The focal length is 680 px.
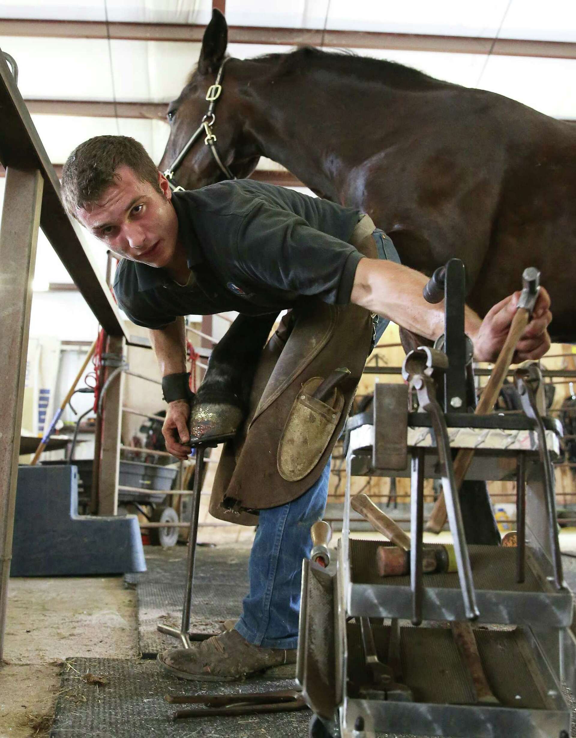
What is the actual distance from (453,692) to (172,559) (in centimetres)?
319

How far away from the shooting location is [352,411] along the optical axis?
21.8 ft

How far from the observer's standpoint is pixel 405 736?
1.16 m

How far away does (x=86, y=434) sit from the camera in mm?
10766

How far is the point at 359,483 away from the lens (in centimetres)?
961

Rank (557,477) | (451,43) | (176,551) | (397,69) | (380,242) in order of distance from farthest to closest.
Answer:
(557,477)
(451,43)
(176,551)
(397,69)
(380,242)

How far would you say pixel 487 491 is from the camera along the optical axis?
6.43ft

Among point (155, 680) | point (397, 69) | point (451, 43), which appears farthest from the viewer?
point (451, 43)

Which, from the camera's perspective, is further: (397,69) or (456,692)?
(397,69)

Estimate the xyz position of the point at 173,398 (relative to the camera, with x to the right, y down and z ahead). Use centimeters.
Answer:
(-32, 8, 190)

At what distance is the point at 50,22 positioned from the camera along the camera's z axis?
215 inches

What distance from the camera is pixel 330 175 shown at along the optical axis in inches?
90.0

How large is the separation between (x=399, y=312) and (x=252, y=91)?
1690 mm

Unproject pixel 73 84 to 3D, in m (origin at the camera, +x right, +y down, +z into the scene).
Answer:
(-1.99, -2.65, 6.29)

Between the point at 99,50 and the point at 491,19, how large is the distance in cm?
329

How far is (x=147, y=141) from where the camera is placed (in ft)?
25.0

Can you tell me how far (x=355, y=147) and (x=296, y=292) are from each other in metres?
1.02

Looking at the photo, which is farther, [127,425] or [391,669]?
[127,425]

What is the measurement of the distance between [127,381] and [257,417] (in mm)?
8605

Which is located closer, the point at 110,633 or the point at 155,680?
the point at 155,680

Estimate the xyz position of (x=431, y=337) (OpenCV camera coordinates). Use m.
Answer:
(0.23, -0.05, 1.09)

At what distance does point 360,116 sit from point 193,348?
123 inches

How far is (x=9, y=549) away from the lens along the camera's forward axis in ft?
5.31
